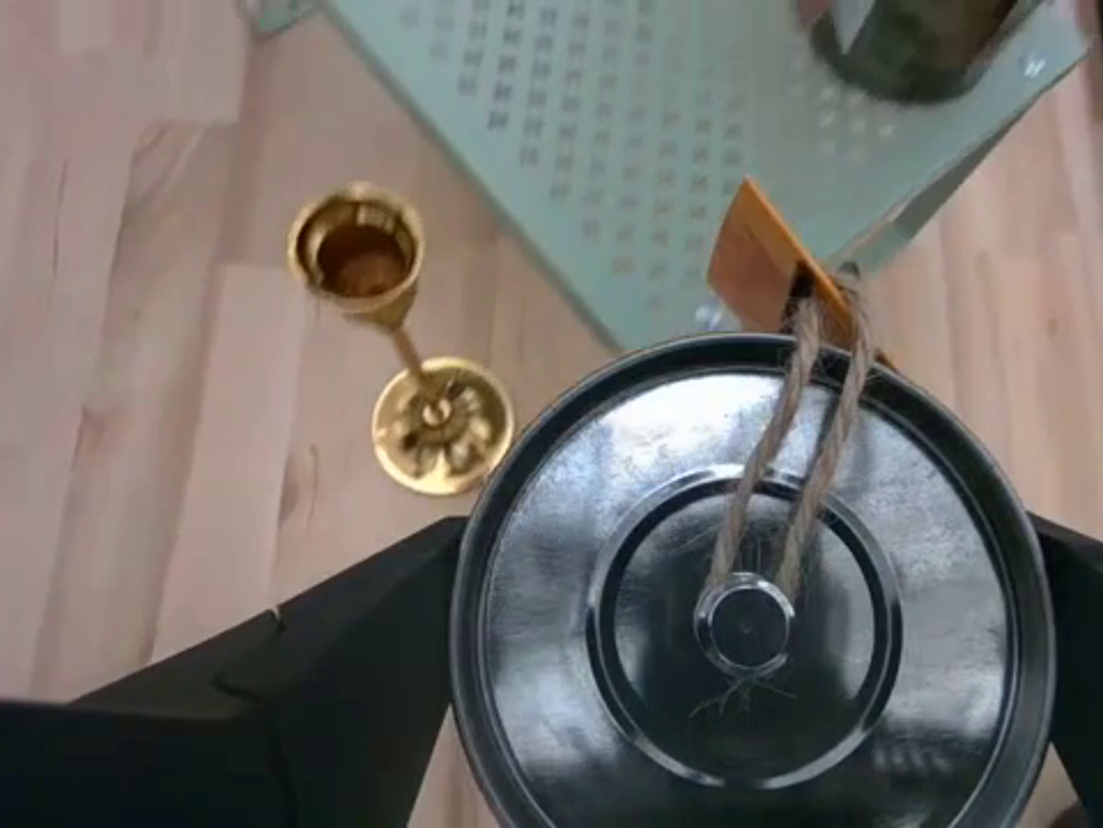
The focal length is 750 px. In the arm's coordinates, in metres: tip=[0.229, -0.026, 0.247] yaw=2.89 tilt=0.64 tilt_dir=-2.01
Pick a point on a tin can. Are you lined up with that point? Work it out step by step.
Tin can: pixel (754, 585)
Going straight down, the gripper lands at: (736, 549)
Gap right in the image ≈ -0.001 m
Gap up in the image ≈ -0.007 m
Image right, in the arm's axes = (cos(yaw), sin(yaw)) = (cos(2.89), sin(2.89)) = (-0.969, 0.249)
Image up, in the arm's axes = (-sin(yaw), cos(yaw)) = (-0.249, -0.969)
Move = gap right × image right + gap up × image up = -0.001 × (-0.969, 0.249) + (-0.007) × (-0.249, -0.969) = (0.003, 0.007) m
Goal = tip + move = (0.229, -0.026) + (0.003, 0.007) = (0.232, -0.019) m
Length of the move = √(0.003² + 0.007²) = 0.008 m
Lined up (within 0.02 m)? 0.008 < 0.02, so yes
